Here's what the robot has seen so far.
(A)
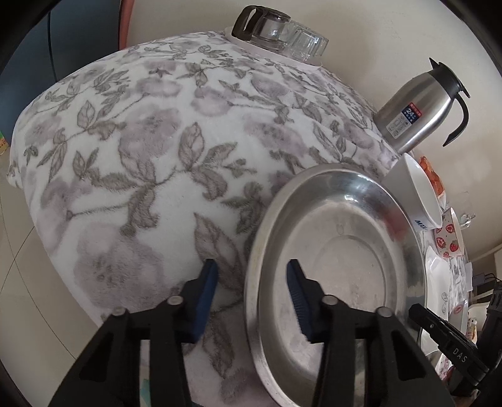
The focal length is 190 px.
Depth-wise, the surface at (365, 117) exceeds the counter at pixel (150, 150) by 8 inches.
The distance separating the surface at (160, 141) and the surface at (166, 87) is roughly 4 inches.
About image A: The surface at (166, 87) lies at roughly 7 inches from the camera.
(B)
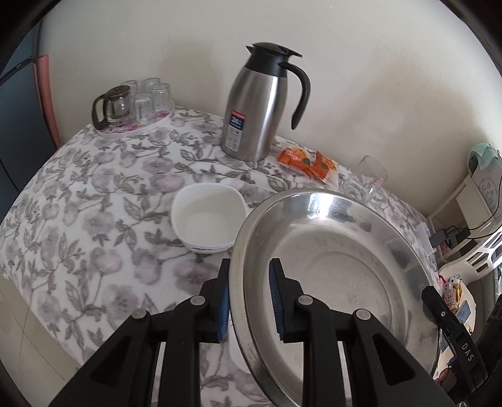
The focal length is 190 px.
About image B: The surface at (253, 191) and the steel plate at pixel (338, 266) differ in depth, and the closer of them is the steel plate at pixel (338, 266).
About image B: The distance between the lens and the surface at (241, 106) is 14 inches.
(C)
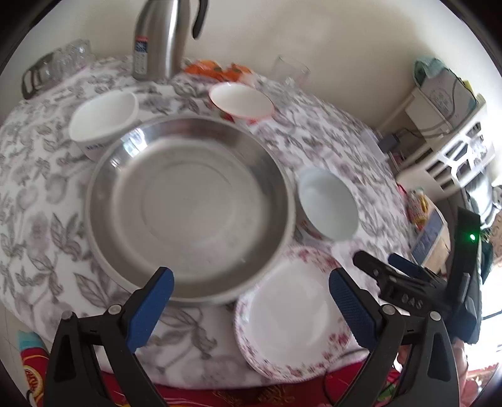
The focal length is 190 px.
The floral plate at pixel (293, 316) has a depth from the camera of 9 inches.
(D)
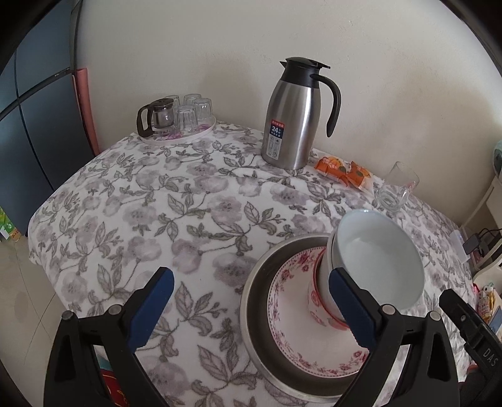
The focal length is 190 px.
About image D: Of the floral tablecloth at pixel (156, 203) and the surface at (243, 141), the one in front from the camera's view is the floral tablecloth at pixel (156, 203).
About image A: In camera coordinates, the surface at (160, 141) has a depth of 6 inches.
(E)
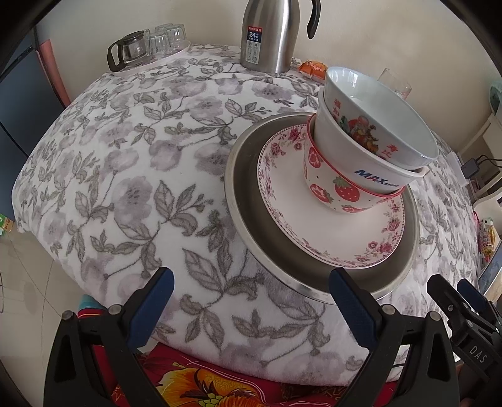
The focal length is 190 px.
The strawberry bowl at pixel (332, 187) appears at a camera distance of 6 inches.
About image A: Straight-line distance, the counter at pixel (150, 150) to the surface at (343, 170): 7 inches.
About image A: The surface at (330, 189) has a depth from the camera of 7 inches.
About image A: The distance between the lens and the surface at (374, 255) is 7 inches.
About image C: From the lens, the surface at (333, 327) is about 9 inches away.
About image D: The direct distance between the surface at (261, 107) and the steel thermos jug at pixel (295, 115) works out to 10 inches.
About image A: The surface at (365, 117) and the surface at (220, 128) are 14 inches apart.
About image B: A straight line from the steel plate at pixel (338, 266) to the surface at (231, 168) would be 12 inches long.
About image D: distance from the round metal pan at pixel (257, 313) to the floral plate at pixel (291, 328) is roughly 2 inches
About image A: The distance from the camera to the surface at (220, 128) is 7 inches.
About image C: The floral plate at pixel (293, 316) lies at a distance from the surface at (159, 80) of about 21 inches.
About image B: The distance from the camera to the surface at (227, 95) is 21 inches.
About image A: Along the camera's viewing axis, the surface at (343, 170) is 6 inches out.
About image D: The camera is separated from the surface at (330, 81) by 12 inches.
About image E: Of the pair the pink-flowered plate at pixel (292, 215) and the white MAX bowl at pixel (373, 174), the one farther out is the pink-flowered plate.
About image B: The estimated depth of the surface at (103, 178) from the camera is 13 inches.
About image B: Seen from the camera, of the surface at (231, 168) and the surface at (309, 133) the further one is the surface at (309, 133).
